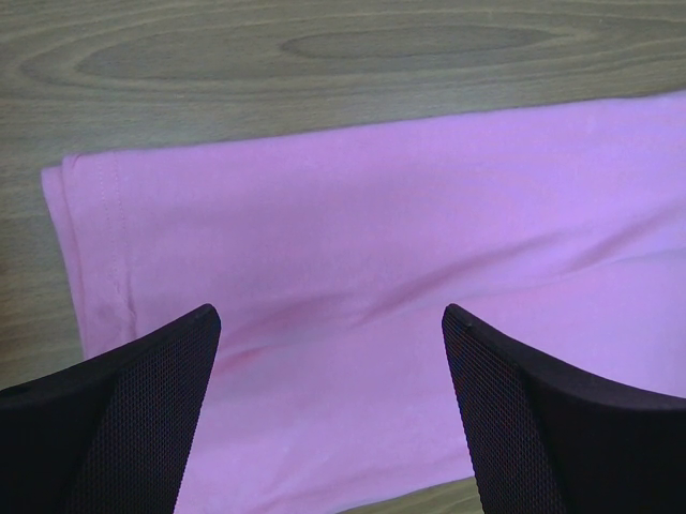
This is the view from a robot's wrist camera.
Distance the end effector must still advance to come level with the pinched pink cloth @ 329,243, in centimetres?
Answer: About 7.2 cm.
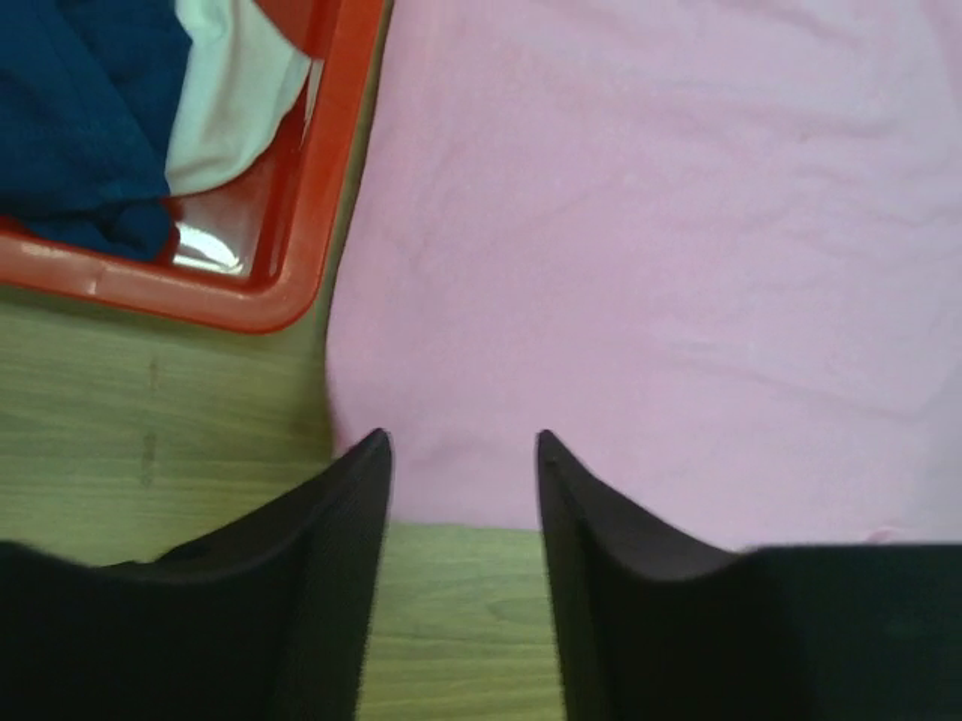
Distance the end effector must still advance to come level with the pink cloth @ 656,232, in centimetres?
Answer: About 18.9 cm.
